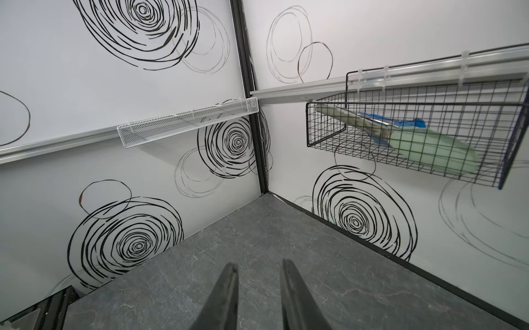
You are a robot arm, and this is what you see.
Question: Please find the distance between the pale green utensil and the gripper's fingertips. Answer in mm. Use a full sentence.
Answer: The gap from the gripper tips to the pale green utensil is around 277 millimetres.

